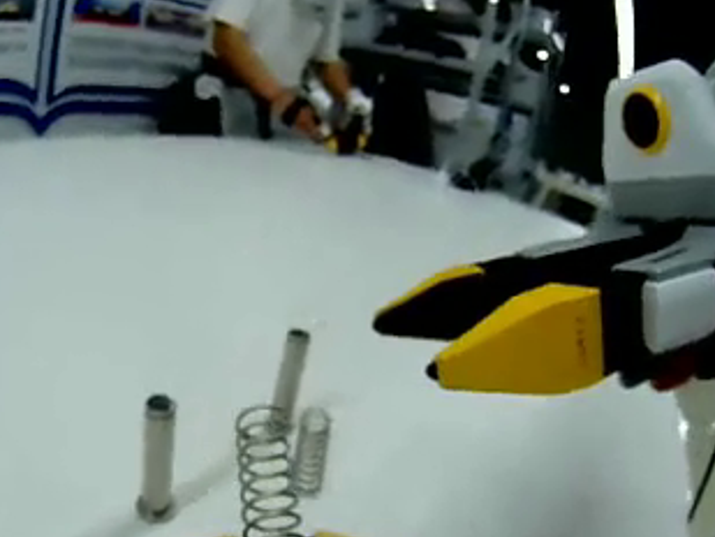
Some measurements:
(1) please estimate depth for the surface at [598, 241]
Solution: 19.0 centimetres
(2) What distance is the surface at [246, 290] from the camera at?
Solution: 41.0 centimetres
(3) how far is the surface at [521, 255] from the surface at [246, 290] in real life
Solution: 27.2 centimetres
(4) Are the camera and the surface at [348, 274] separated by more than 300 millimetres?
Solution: Yes
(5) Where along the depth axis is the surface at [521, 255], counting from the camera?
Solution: 19.3 centimetres
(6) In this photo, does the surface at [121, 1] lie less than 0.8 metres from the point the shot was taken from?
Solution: No
